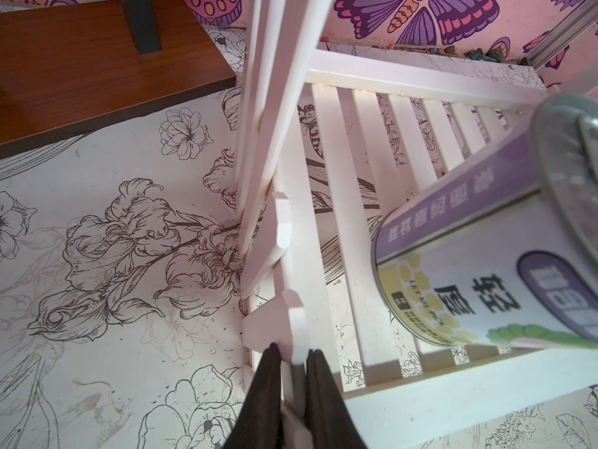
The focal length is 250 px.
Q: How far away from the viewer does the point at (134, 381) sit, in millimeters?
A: 195 mm.
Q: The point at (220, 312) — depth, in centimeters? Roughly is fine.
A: 23 cm.
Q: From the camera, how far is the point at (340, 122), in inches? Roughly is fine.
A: 6 in.
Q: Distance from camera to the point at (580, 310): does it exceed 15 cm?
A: No.
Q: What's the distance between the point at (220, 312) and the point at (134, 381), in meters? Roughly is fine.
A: 0.08 m.
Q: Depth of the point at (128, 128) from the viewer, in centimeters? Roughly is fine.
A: 26 cm.
